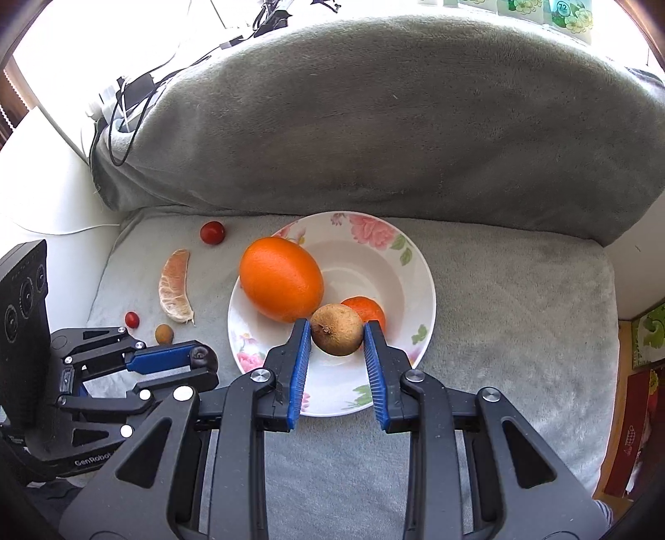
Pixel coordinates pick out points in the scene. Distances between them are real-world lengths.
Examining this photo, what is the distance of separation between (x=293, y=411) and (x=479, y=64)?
188mm

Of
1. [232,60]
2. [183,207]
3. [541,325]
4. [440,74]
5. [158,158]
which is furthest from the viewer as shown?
[183,207]

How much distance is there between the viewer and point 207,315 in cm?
26.3

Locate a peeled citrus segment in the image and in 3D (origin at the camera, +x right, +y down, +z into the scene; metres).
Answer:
[175, 287], at (-0.204, 0.032, 0.283)

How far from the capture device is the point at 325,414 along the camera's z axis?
0.158 metres

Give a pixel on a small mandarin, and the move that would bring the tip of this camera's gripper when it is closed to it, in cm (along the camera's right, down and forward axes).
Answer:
(368,310), offset (2.4, -0.1, 5.6)

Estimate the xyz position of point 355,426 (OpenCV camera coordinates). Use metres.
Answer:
(0.017, 0.132, 0.174)

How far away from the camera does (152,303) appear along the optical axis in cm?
29.9

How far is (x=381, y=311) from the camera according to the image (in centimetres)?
19.0

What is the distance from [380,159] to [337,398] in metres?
0.188

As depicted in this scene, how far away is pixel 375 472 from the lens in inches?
5.88

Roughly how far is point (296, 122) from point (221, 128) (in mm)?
64

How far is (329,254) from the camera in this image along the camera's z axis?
0.796 ft

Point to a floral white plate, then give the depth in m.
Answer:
(416, 287), 0.192 m

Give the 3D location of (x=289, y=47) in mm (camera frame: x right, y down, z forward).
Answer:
(-29, -139, 121)

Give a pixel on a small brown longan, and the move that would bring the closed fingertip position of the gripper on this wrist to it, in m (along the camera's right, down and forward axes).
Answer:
[164,333], offset (-0.204, 0.050, 0.121)

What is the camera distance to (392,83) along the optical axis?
130 mm

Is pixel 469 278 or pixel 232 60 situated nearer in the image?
pixel 232 60

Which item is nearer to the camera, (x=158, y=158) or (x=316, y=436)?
(x=316, y=436)

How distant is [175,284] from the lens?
0.286 meters

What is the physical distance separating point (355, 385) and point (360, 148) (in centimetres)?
18.2
